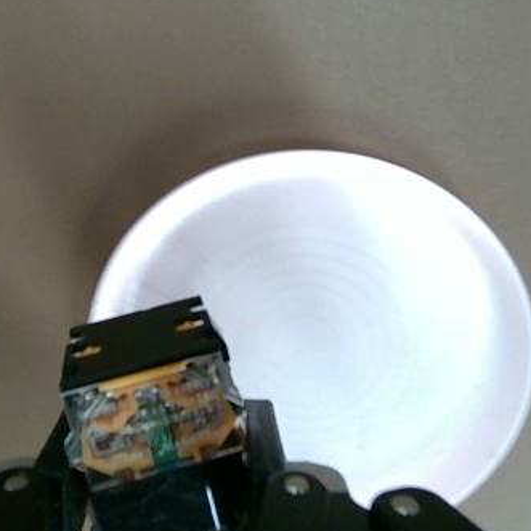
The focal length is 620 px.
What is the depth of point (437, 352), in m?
0.264
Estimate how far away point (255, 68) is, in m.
0.245
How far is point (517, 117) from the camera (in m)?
0.242
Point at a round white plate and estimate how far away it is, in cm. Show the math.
Location: (369, 308)
Edges: (175, 189), (518, 432)
Size in the image = sqrt((518 - 175)^2 + (432 - 189)^2) = 420 px
Physical size ≈ 17.5 cm
Depth = focal length * physical size / size in the image = 620 * 17.5 / 420 = 25.8 cm
